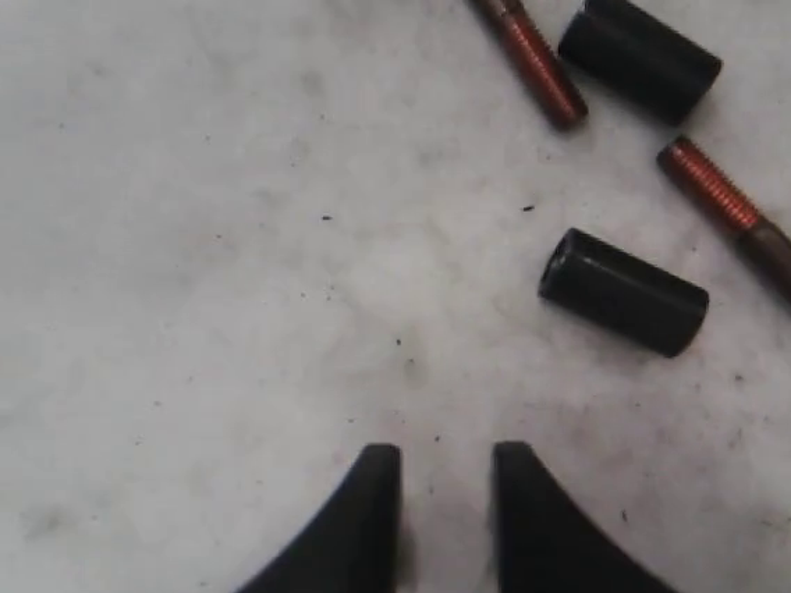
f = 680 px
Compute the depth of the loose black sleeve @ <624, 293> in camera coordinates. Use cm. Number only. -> 14.9
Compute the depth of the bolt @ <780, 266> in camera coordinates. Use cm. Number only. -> 15.8
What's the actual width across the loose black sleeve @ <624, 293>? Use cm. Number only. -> 1.7
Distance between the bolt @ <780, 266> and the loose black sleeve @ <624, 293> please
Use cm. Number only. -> 4.0
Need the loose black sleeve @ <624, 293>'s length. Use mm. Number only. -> 36
